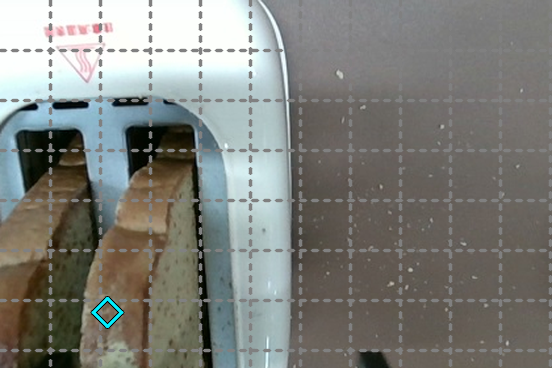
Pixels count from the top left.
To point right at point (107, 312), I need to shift 2.5 centimetres to the left and 3.1 centimetres up.
